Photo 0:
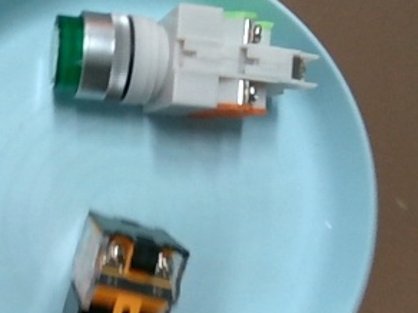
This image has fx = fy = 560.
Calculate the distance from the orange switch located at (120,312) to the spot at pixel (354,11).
14.9 cm
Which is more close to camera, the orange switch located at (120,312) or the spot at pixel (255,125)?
the orange switch located at (120,312)
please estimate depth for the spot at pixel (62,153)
18.9 cm
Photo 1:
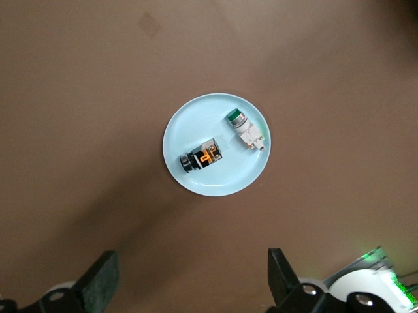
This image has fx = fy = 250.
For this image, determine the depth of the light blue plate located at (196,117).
42.3 cm
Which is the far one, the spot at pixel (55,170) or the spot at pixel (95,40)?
the spot at pixel (55,170)
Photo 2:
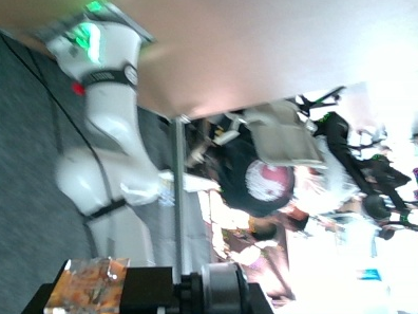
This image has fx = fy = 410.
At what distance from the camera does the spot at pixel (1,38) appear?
95.3 cm
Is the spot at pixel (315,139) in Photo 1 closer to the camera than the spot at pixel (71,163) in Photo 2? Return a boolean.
true
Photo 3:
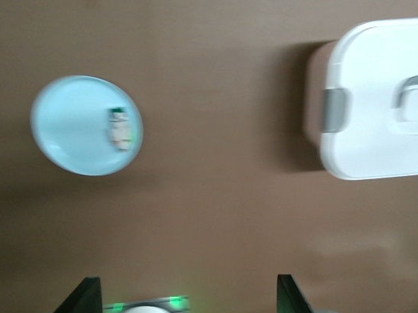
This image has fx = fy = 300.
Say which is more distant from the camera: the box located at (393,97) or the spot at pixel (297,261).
the spot at pixel (297,261)
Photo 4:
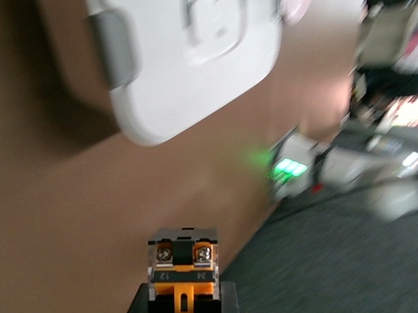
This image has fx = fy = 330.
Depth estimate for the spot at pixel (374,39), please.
210.5 cm
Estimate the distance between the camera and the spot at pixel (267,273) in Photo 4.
100.3 cm
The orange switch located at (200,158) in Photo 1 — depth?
41.5 cm
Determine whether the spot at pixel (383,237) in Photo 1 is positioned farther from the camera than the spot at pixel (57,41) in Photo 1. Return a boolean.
true
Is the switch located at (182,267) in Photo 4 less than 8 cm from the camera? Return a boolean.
false
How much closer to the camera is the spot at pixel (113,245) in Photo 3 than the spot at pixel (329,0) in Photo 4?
45.1 cm
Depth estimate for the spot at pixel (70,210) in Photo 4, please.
48.8 cm
